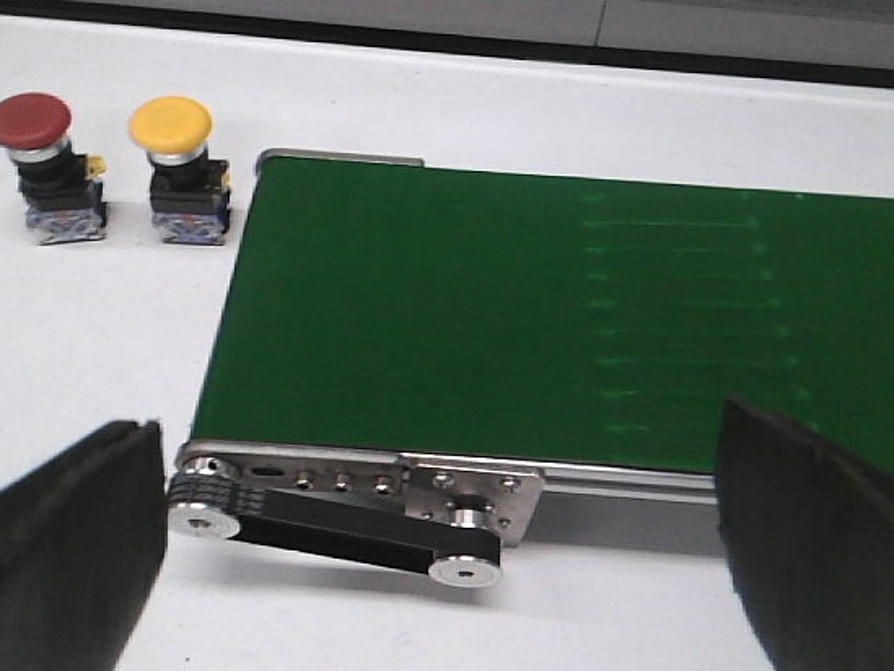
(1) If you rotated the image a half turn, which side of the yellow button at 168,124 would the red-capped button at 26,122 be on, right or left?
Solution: Right
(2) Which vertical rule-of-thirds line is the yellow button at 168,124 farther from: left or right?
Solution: Right
